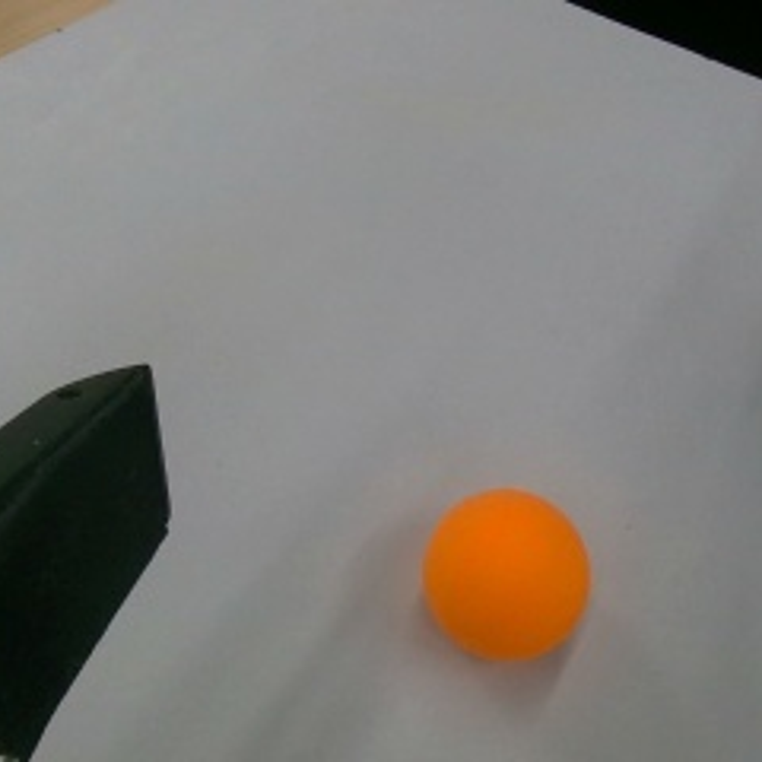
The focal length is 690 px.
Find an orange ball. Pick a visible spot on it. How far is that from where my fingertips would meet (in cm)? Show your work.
Where the fingertips would meet: pixel (488, 420), depth ≈ 11.2 cm
Orange ball: pixel (506, 560), depth ≈ 15.3 cm
Forward = object depth − fingertip depth = 15.3 − 11.2 = 4.1 cm
Right of the fingertips ≈ 0.8 cm
Down from the fingertips ≈ 3.4 cm
Straight-line distance = √(forward² + right² + down²) = √(4.1² + 0.8² + 3.4²) = 5.4 cm
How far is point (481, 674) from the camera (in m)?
0.172
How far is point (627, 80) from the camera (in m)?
0.337
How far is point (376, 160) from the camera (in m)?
0.281
